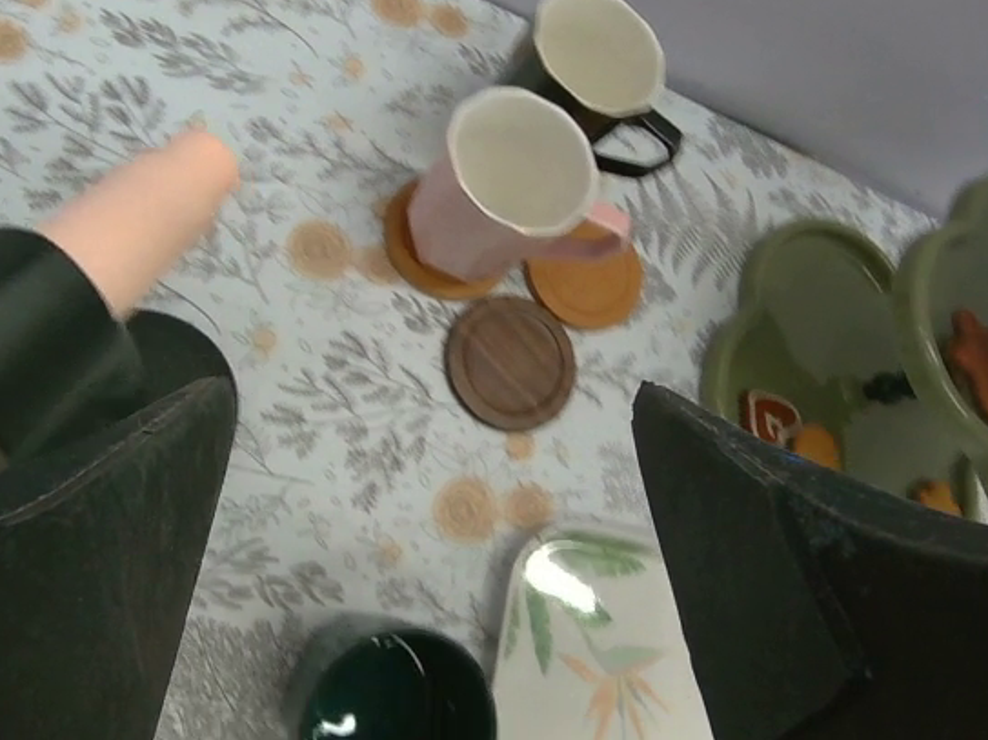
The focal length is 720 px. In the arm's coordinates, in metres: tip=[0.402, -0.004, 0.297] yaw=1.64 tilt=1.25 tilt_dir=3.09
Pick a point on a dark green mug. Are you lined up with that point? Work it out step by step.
Dark green mug: at (375, 679)
Going straight down, the gripper lands at: (266, 505)
Error right in the image ≈ 0.060 m
Error up in the image ≈ -0.086 m
Image right, in the arm's axes = (cos(yaw), sin(yaw)) = (cos(1.64), sin(1.64)) = (-0.069, 0.998)
Image up, in the arm's axes = (-sin(yaw), cos(yaw)) = (-0.998, -0.069)
Move = error right × image right + error up × image up = 0.060 × (-0.069, 0.998) + (-0.086) × (-0.998, -0.069) = (0.082, 0.066) m
Target = tip + move = (0.402, -0.004) + (0.082, 0.066) = (0.484, 0.062) m
Length of the move = √(0.082² + 0.066²) = 0.105 m
Lined up (within 0.02 m)? 0.105 ≥ 0.02, so no
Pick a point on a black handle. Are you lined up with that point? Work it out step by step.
Black handle: at (655, 124)
Going straight down, the gripper lands at: (266, 505)
Error right in the image ≈ 0.190 m
Error up in the image ≈ 0.214 m
Image right, in the arm's axes = (cos(yaw), sin(yaw)) = (cos(1.64), sin(1.64)) = (-0.069, 0.998)
Image up, in the arm's axes = (-sin(yaw), cos(yaw)) = (-0.998, -0.069)
Move = error right × image right + error up × image up = 0.190 × (-0.069, 0.998) + 0.214 × (-0.998, -0.069) = (-0.227, 0.175) m
Target = tip + move = (0.402, -0.004) + (-0.227, 0.175) = (0.175, 0.171) m
Length of the move = √((-0.227)² + 0.175²) = 0.287 m
Lined up (within 0.02 m)? 0.287 ≥ 0.02, so no
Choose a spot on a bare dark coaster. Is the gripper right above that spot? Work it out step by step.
Bare dark coaster: at (510, 351)
Going straight down, the gripper lands at: (266, 505)
Error right in the image ≈ 0.143 m
Error up in the image ≈ 0.100 m
Image right, in the arm's axes = (cos(yaw), sin(yaw)) = (cos(1.64), sin(1.64)) = (-0.069, 0.998)
Image up, in the arm's axes = (-sin(yaw), cos(yaw)) = (-0.998, -0.069)
Move = error right × image right + error up × image up = 0.143 × (-0.069, 0.998) + 0.100 × (-0.998, -0.069) = (-0.110, 0.136) m
Target = tip + move = (0.402, -0.004) + (-0.110, 0.136) = (0.292, 0.132) m
Length of the move = √((-0.110)² + 0.136²) = 0.175 m
Lined up (within 0.02 m)? 0.175 ≥ 0.02, so no
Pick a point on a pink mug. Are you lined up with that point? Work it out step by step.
Pink mug: at (514, 184)
Going straight down, the gripper lands at: (266, 505)
Error right in the image ≈ 0.111 m
Error up in the image ≈ 0.174 m
Image right, in the arm's axes = (cos(yaw), sin(yaw)) = (cos(1.64), sin(1.64)) = (-0.069, 0.998)
Image up, in the arm's axes = (-sin(yaw), cos(yaw)) = (-0.998, -0.069)
Move = error right × image right + error up × image up = 0.111 × (-0.069, 0.998) + 0.174 × (-0.998, -0.069) = (-0.181, 0.099) m
Target = tip + move = (0.402, -0.004) + (-0.181, 0.099) = (0.221, 0.095) m
Length of the move = √((-0.181)² + 0.099²) = 0.206 m
Lined up (within 0.02 m)? 0.206 ≥ 0.02, so no
